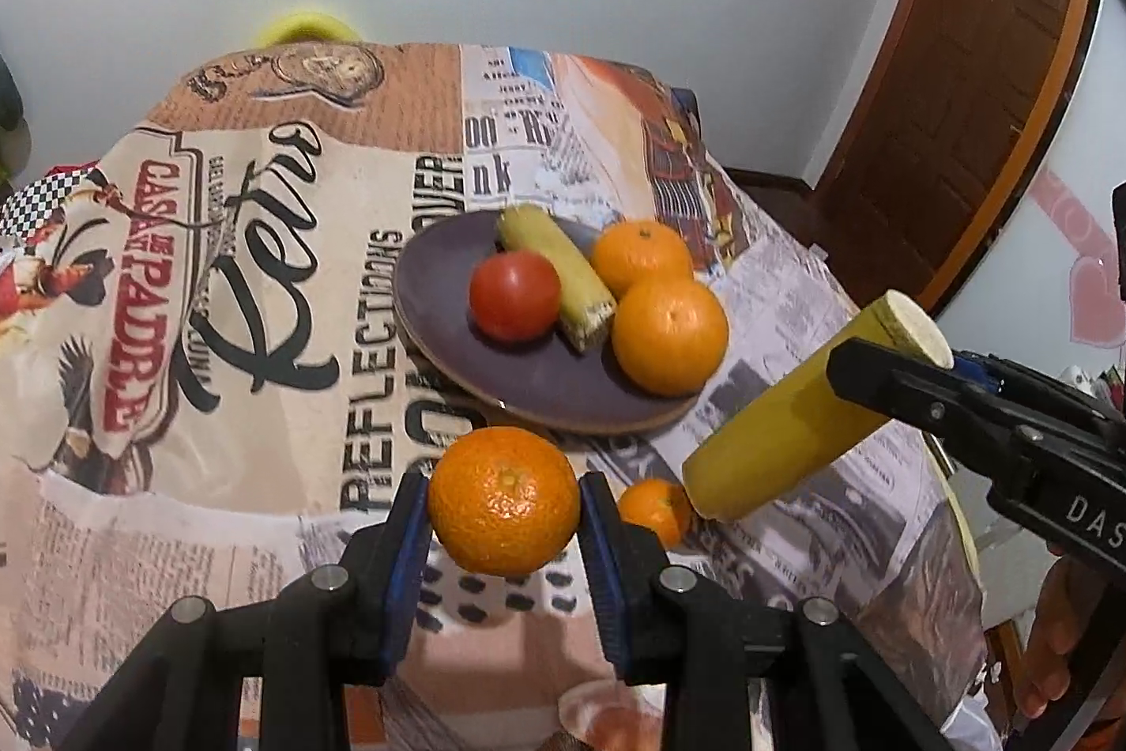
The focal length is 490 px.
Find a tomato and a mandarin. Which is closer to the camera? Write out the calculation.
Tomato: pixel (516, 289), depth: about 23.9 cm
Mandarin: pixel (503, 496), depth: about 10.2 cm
Comparison: 10.2 < 23.9
Closer to the camera: mandarin
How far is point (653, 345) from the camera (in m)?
0.233
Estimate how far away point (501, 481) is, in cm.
10.4
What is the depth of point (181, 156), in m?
0.321
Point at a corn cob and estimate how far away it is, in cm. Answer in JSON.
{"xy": [586, 307], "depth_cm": 25.9}
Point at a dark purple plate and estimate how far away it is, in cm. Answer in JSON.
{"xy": [551, 386], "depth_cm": 25.2}
